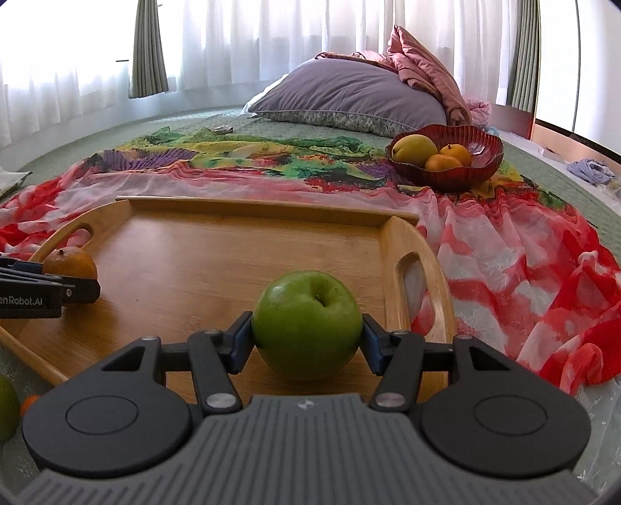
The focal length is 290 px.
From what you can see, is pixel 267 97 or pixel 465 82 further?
pixel 465 82

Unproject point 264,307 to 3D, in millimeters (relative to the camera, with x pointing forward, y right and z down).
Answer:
(118, -18, 24)

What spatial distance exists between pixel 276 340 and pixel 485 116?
135.6cm

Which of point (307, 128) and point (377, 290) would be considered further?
point (307, 128)

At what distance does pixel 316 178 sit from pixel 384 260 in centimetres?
22.8

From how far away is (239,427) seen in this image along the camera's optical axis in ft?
0.16

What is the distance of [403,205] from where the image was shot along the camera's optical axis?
0.35 m

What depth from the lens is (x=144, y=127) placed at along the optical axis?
1.10m

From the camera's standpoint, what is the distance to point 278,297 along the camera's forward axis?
0.385ft

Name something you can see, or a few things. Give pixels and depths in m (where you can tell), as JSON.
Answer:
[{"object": "red bowl", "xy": [484, 163]}, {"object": "yellow fruit", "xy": [413, 149], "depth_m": 0.437}, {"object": "green apple", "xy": [306, 322], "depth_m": 0.110}]

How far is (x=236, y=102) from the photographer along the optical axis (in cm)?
149.0

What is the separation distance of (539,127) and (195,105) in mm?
1973

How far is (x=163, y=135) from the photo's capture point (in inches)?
30.81

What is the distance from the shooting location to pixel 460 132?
1.596 ft

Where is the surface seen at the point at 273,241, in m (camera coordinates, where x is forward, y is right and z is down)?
(0.268, -0.031, -0.007)

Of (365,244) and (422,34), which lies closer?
(365,244)

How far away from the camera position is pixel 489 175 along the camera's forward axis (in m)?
0.38

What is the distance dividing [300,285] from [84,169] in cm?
62.6
